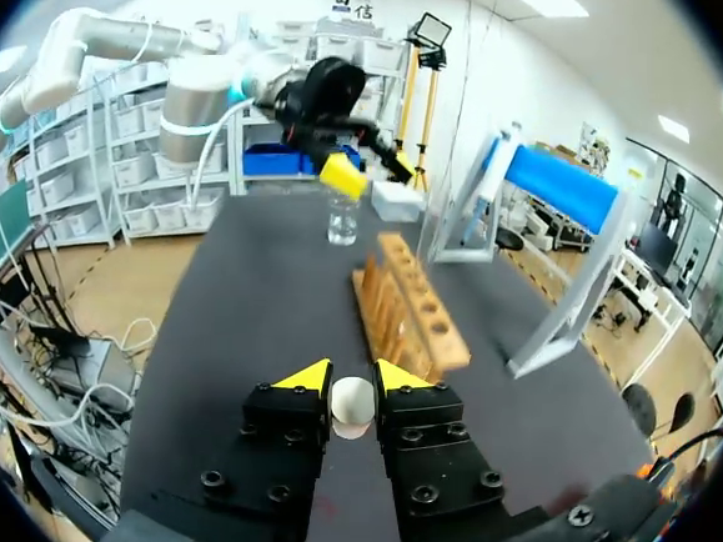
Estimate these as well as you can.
From the lens, the spot at column 455, row 109 is about two hundred seventeen centimetres away.
Of the spot at column 202, row 145 and the spot at column 191, row 425, the one in front from the camera's view is the spot at column 191, row 425.
From where the picture was taken, the spot at column 316, row 299 is about thirty-nine centimetres away.
